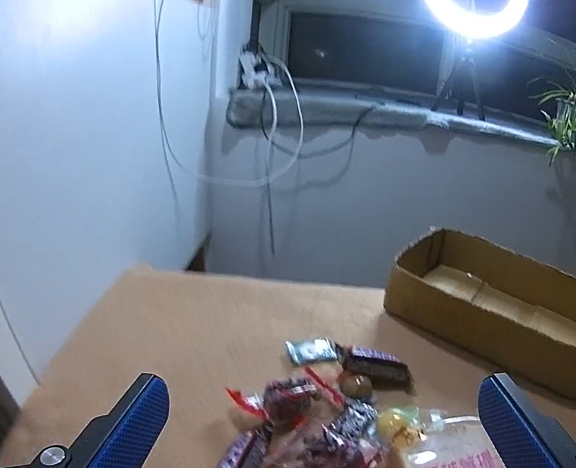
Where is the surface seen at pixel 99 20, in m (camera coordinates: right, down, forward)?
(-0.221, -0.249, 0.336)

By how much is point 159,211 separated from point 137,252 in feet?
0.313

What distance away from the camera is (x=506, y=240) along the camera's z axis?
80.9 cm

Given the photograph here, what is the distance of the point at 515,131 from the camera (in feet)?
2.330

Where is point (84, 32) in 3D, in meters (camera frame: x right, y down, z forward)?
(-0.225, -0.223, 0.317)

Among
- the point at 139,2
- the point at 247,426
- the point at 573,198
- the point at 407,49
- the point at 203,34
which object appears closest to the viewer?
the point at 247,426

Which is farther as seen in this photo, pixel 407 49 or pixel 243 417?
pixel 407 49

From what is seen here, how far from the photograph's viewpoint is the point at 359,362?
11.84 inches

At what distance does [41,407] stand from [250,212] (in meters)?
0.659

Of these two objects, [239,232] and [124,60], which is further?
[239,232]

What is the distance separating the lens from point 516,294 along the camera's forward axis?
1.429 ft

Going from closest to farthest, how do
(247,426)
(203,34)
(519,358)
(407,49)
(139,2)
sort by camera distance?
(247,426)
(519,358)
(139,2)
(203,34)
(407,49)

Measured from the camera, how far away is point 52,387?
0.276 metres

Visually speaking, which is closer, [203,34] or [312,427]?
[312,427]

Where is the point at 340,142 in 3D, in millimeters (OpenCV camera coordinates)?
(110, -198, 776)

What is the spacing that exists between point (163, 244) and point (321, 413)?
1.431 feet

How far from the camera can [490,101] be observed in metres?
1.367

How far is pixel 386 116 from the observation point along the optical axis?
0.737 meters

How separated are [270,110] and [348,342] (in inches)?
21.56

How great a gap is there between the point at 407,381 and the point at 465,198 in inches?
23.61

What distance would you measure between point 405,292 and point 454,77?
63.6 cm

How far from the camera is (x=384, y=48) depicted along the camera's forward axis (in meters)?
1.367

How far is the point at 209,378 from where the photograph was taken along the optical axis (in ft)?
1.025
